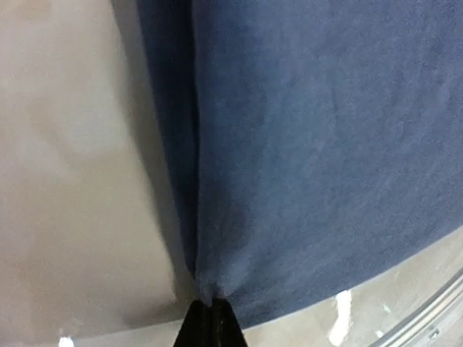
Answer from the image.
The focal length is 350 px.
Test item: indicate whether the cloth located at (341,49) is located left or right of the gripper.
Right.

What is the forward (approach-axis) distance from the jaw tips to the cloth located at (341,49)? I need it in cm.
~1.8 cm.

From the wrist camera's point of view, how high or low is the cloth located at (341,49) relative to the gripper's aim? I need it in cm.
7.3 cm up.

